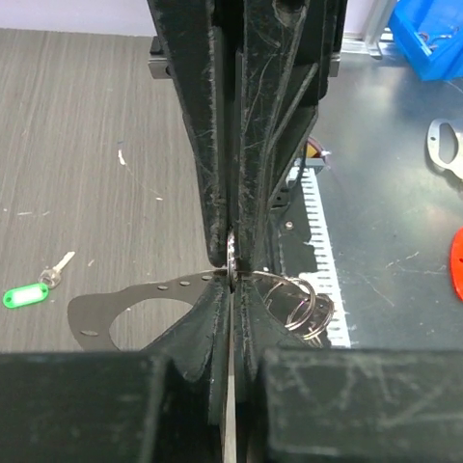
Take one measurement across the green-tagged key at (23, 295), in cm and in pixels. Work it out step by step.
Real size: about 4.9 cm
Opposite edges: (3, 302), (47, 289)
Size in the image = sqrt((47 - 3)^2 + (302 - 289)^2) = 46 px
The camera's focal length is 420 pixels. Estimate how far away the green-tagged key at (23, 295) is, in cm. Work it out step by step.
Depth = focal length * real size / size in the image = 420 * 4.9 / 46 = 44.7 cm
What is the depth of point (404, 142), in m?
0.673
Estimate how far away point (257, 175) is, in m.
0.126
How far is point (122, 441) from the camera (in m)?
0.030
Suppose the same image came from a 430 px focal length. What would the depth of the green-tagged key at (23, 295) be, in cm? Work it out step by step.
Depth = focal length * real size / size in the image = 430 * 4.9 / 46 = 45.8 cm
